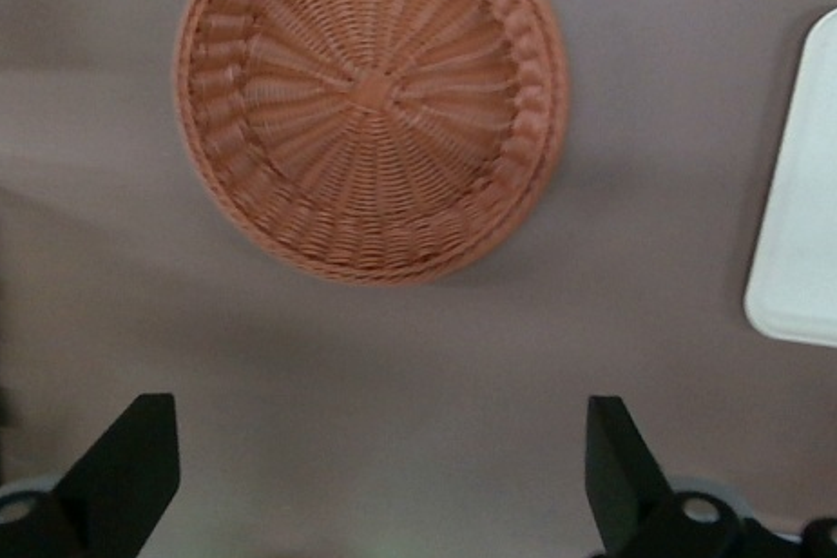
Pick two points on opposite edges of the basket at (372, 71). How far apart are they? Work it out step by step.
Physical size ~ 29.1 cm
Edges: (176, 85), (566, 85)
Size in pixels = 566 - 176 = 390 px
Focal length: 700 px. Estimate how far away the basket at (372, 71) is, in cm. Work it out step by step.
Distance = focal length * physical size / size in pixels = 700 * 29.1 / 390 = 52.2 cm
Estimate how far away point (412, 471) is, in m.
0.649
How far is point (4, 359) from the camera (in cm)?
67.4
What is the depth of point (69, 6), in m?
0.583
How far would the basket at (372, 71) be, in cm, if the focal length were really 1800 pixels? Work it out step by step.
Distance = focal length * physical size / size in pixels = 1800 * 29.1 / 390 = 134.3 cm
